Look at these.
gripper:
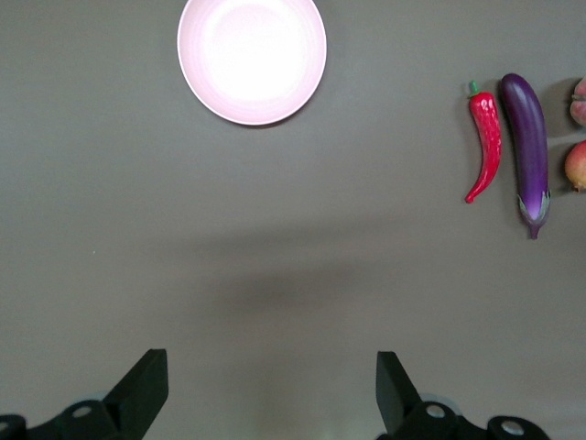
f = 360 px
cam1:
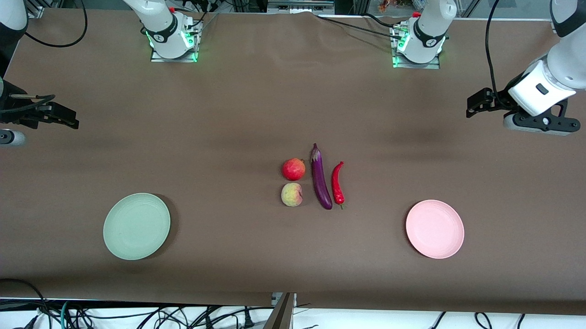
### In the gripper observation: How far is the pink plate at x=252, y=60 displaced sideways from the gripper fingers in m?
Left by 0.051 m

